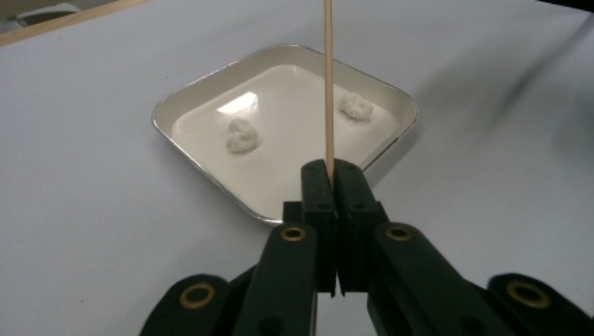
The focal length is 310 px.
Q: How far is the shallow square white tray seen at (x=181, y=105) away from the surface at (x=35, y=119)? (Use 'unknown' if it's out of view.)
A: 11.8cm
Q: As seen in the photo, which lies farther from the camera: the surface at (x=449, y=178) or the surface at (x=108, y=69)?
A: the surface at (x=108, y=69)
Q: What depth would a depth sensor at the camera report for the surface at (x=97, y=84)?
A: 26.9cm
